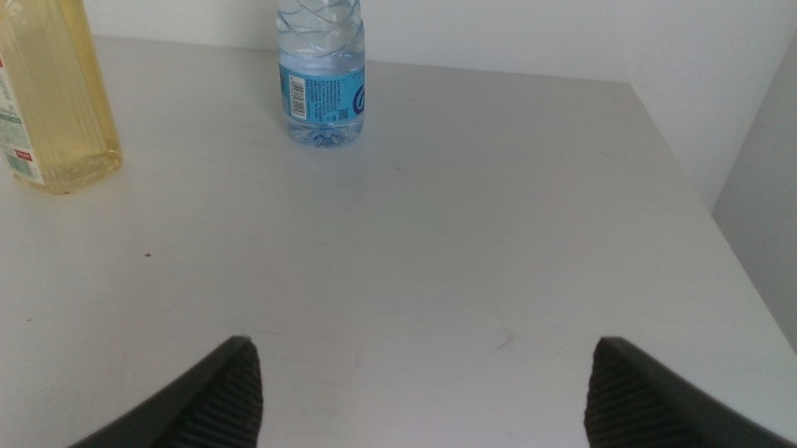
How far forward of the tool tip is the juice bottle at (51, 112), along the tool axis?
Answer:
259 millimeters
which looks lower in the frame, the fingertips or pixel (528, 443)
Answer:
Pixel (528, 443)
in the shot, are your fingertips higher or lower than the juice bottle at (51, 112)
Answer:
Lower
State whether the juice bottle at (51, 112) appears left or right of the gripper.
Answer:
Left
